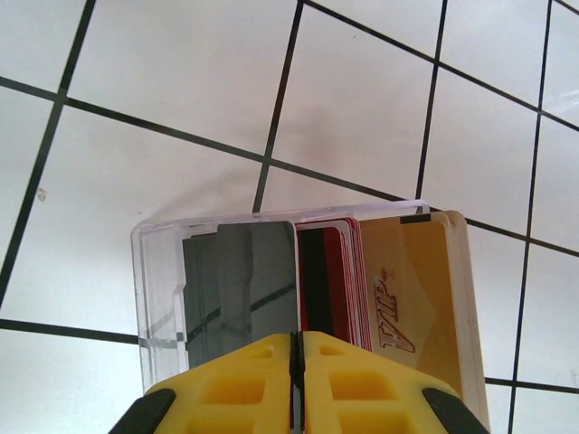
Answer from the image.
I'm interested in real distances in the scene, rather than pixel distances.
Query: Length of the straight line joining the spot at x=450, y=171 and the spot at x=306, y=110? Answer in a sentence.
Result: The distance from the spot at x=450, y=171 to the spot at x=306, y=110 is 4.2 inches.
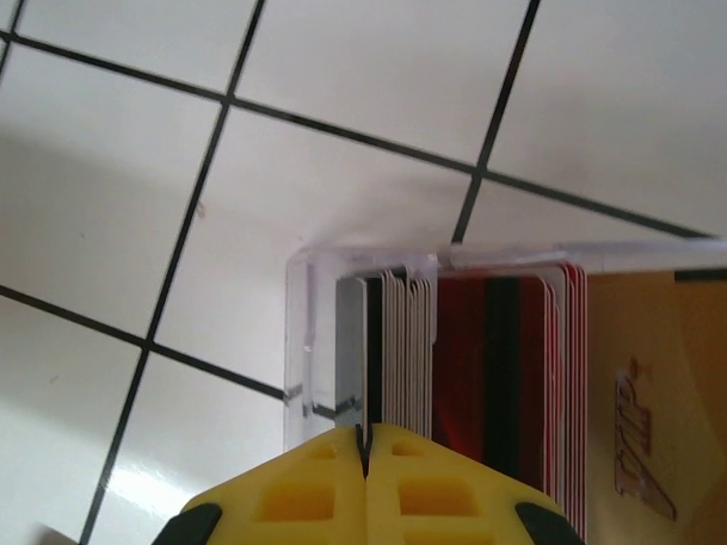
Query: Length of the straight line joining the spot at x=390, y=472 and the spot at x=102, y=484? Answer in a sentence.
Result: The distance from the spot at x=390, y=472 to the spot at x=102, y=484 is 6.3 inches.
